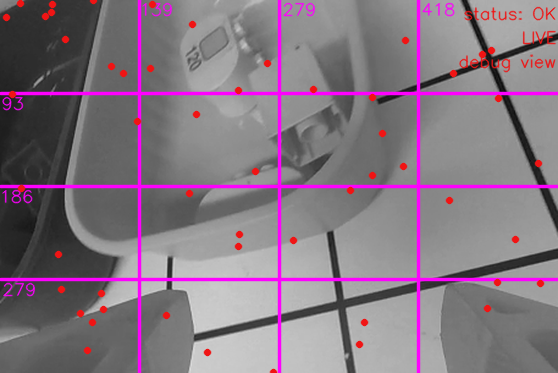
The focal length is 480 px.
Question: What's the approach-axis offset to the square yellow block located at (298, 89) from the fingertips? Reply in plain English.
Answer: About 12.3 cm, forward only.

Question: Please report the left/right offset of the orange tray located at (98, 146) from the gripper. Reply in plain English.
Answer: 11.6 cm to the left, approximately.

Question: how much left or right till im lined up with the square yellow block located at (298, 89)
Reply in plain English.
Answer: My estimate is 0.5 cm to the left.

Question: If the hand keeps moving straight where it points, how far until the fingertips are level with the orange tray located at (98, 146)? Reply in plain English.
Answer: About 16.6 cm along the axis.

